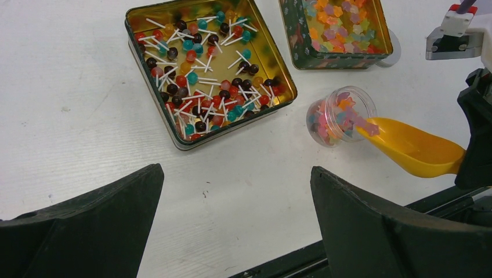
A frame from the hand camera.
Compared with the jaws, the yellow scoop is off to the right.
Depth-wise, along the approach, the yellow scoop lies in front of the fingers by 96 millimetres.
